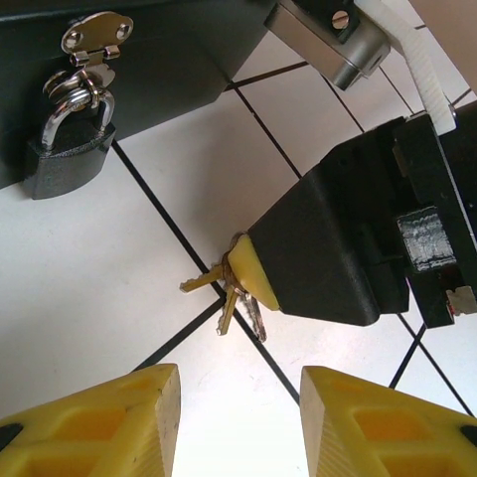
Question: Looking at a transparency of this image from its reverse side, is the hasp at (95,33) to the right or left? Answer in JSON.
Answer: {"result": "right"}

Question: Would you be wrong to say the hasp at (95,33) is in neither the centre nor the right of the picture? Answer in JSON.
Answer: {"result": "no"}

